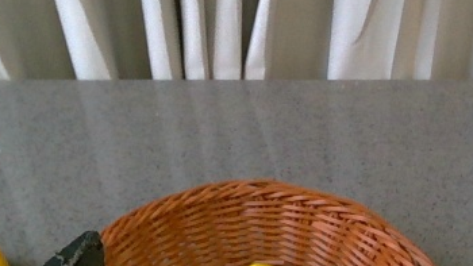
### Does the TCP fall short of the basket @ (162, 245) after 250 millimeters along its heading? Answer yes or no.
No.

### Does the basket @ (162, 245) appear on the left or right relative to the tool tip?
Left.

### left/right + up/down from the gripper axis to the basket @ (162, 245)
Left by 90 millimeters; down by 182 millimeters.

